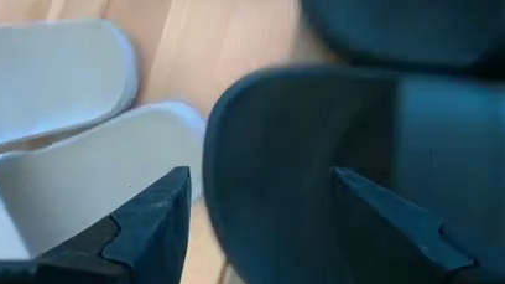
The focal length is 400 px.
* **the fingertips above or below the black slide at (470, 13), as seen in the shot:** Below
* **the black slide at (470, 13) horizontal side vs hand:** Right
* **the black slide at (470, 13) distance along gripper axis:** 0.132 meters
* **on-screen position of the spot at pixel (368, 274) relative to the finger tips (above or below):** Below
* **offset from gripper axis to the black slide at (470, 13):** 0.133 meters right and 0.034 meters up
